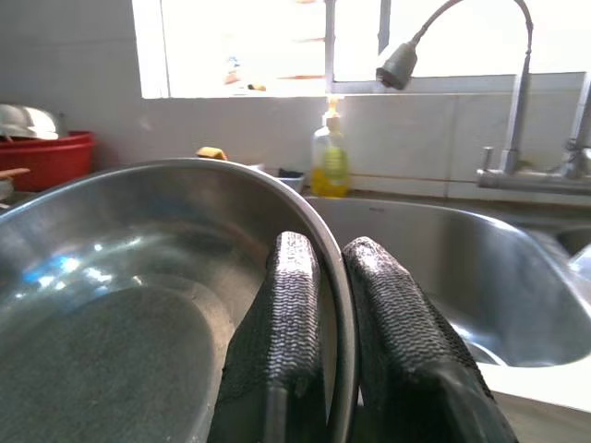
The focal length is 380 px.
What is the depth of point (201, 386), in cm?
12.9
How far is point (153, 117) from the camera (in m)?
0.914
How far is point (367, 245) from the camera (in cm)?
9.3
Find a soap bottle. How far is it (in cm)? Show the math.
Position in the image: (329, 180)
Opposite edges: (330, 96), (330, 197)
Apparent size = 197 - 96 = 101 px
Physical size ~ 19.1 cm
Depth = focal length * physical size / apparent size = 380 * 19.1 / 101 = 71.9 cm
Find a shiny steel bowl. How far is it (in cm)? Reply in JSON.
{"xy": [21, 122], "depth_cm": 79.7}
